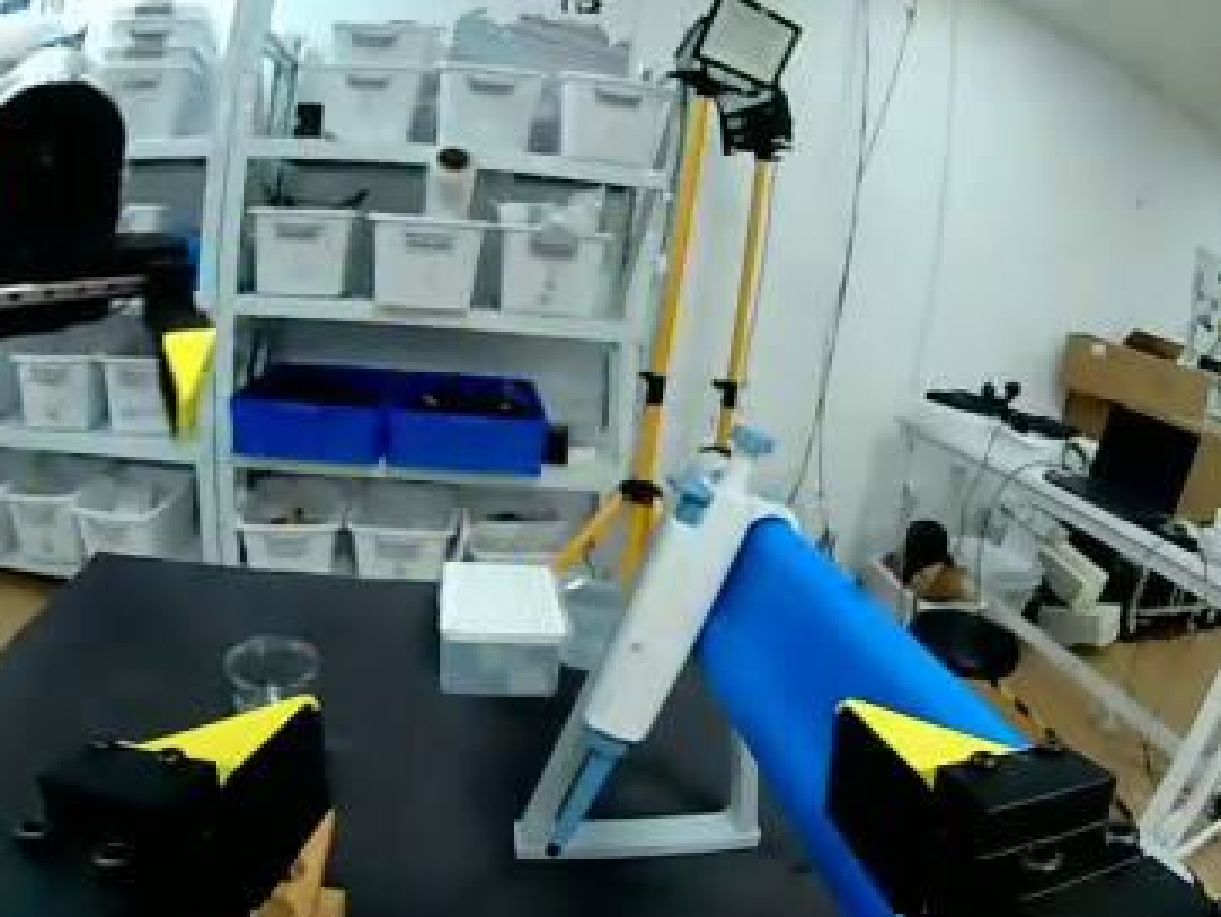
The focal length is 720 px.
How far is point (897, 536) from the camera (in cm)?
271.9
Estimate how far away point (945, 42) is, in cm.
226.9
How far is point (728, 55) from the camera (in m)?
1.515
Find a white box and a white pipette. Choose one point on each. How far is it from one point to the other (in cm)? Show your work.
White box: at (505, 627), depth ≈ 57.3 cm
White pipette: at (654, 593), depth ≈ 28.6 cm
Gap in the image plane ≈ 12.5 cm
Depth gap = 57.3 − 28.6 = 28.7 cm
Total distance = √(gap in the image plane² + depth gap²) = √(12.5² + 28.7²) = 31.3 cm
